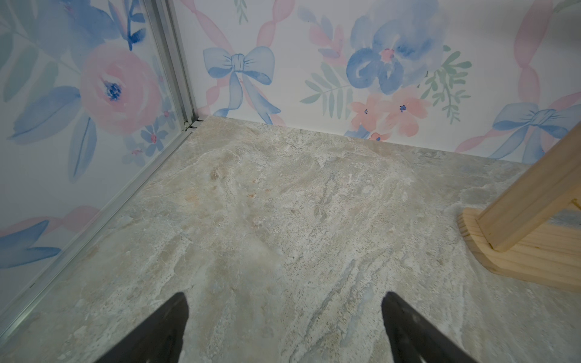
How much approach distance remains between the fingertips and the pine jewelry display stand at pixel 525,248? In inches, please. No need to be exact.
5 in.

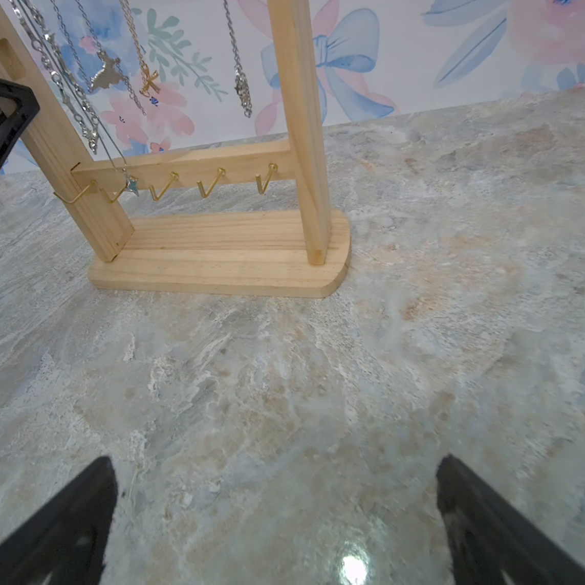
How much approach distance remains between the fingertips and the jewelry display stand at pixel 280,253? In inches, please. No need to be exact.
8 in.

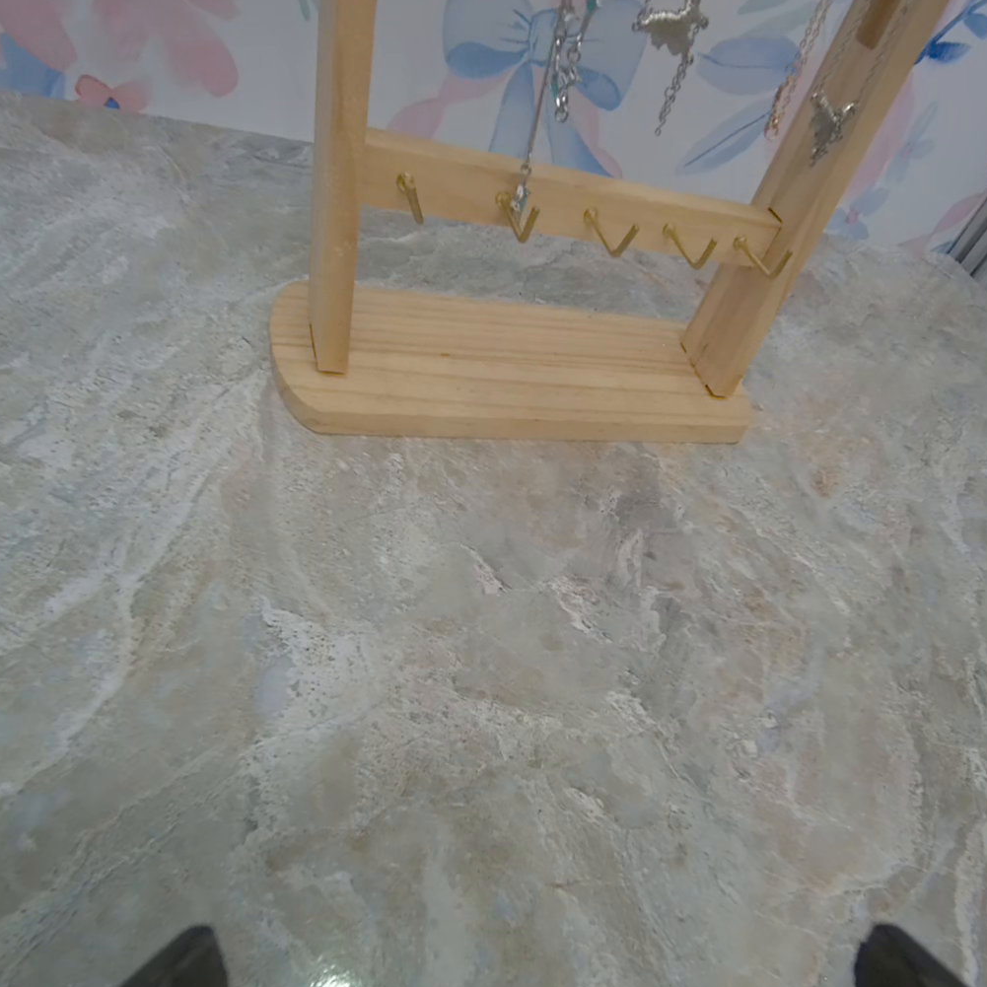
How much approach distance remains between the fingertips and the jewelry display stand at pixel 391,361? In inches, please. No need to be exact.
10 in.

